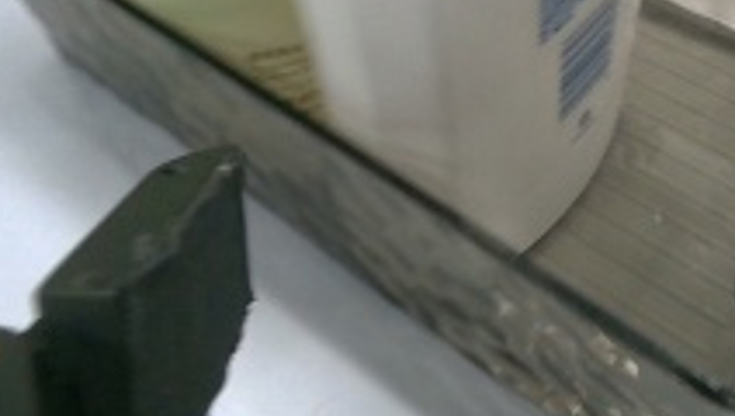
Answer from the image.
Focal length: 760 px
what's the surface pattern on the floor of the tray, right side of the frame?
parallel lines/grooves
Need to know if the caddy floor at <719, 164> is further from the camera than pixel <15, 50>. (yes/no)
no
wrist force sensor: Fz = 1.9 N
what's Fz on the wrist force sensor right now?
1.9 N
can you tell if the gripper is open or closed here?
can't tell, only one finger clearly visible
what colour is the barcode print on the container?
blue
